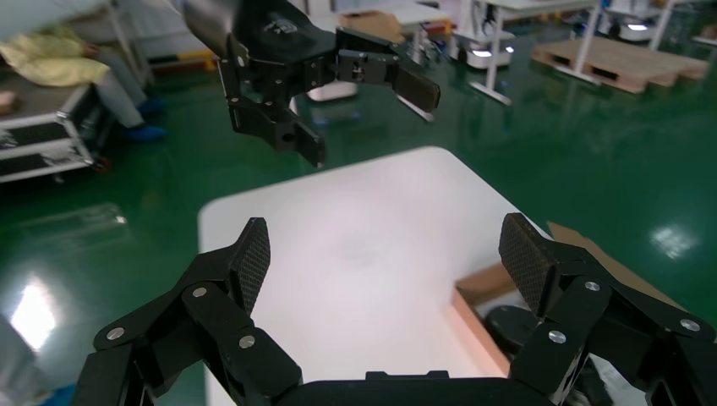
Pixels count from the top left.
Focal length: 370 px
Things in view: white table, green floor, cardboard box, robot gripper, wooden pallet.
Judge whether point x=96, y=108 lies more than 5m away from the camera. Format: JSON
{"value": false}

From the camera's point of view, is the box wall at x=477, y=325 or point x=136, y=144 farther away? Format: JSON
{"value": "point x=136, y=144"}

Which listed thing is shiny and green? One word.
Floor

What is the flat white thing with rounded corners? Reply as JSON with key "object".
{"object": "table"}

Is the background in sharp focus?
No, the background is somewhat blurry.

